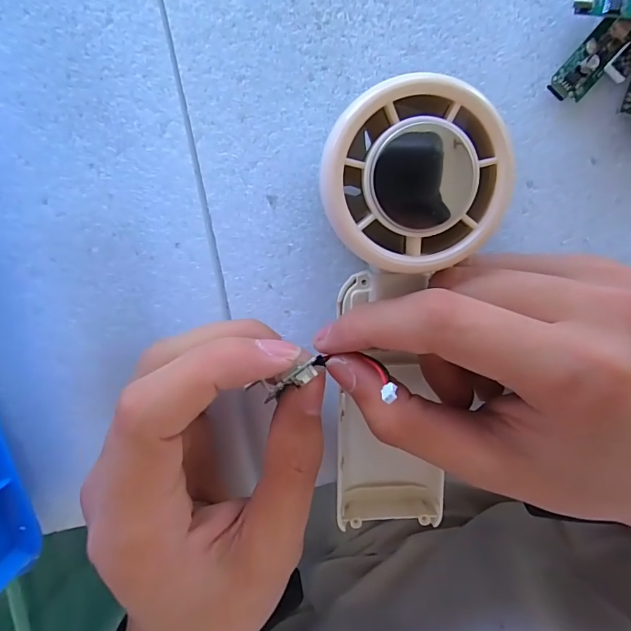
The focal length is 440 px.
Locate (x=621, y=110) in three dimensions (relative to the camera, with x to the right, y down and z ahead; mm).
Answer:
(122, -82, 171)

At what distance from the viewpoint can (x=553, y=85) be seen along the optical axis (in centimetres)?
16.7

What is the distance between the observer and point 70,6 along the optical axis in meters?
0.168

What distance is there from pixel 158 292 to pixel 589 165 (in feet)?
0.601

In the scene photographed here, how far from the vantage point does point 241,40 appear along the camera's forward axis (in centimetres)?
16.8

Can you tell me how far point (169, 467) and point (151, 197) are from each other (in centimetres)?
10.7

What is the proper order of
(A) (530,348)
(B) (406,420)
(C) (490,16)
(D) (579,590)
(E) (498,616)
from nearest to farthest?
(A) (530,348)
(B) (406,420)
(C) (490,16)
(E) (498,616)
(D) (579,590)

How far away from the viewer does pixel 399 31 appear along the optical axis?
6.64 inches

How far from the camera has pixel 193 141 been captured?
6.84 inches

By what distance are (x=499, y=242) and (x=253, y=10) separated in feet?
0.437

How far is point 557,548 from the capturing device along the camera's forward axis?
0.942 ft

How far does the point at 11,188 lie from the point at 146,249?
0.191ft

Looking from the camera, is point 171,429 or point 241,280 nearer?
point 171,429

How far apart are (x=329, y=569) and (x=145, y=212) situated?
257 mm

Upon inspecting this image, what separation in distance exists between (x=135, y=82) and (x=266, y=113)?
2.07 inches

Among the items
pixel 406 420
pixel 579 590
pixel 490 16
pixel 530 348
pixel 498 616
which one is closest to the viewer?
pixel 530 348

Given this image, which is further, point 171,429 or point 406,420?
point 406,420

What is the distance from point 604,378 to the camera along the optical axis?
0.360ft

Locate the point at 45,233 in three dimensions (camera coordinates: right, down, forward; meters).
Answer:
(-0.109, -0.033, 0.180)

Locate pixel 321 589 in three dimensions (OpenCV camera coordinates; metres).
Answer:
(0.004, 0.175, 0.293)

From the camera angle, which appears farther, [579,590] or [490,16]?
[579,590]

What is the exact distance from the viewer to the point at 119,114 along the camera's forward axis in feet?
0.568

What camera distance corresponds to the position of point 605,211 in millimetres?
177
